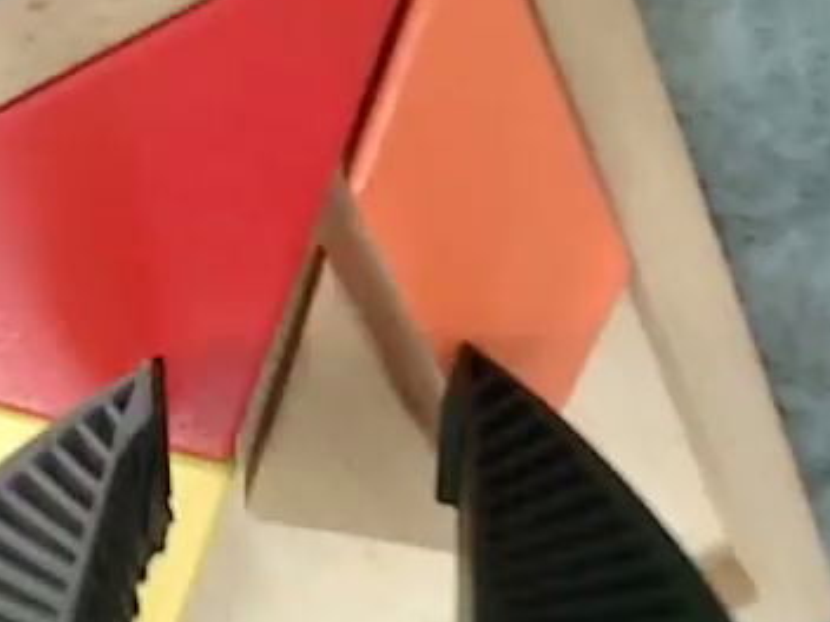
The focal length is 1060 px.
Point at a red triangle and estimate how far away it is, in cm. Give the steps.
Position in the image: (112, 222)
Edge pixels: (32, 94), (222, 455)
Span in the image = sqrt((222 - 32)^2 + (455 - 94)^2) = 408 px
True span ≈ 4.9 cm
Depth = focal length * true span / span in the image = 1060 * 4.9 / 408 = 12.7 cm
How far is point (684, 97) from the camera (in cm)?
12.7
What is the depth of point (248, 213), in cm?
11.9
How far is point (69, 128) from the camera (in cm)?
11.5
